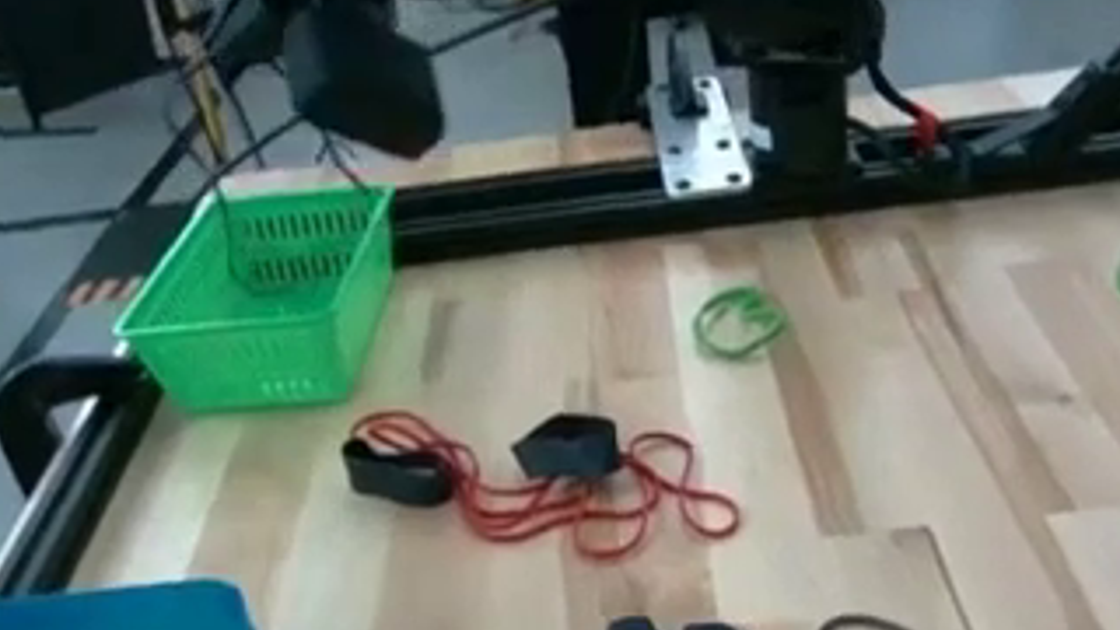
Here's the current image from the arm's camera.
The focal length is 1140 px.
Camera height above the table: 12.0 inches.
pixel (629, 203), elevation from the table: 0.6 inches.
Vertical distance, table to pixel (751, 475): 0.0 inches.
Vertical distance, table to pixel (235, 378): 0.9 inches.
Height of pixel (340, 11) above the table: 7.8 inches.
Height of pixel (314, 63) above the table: 7.4 inches.
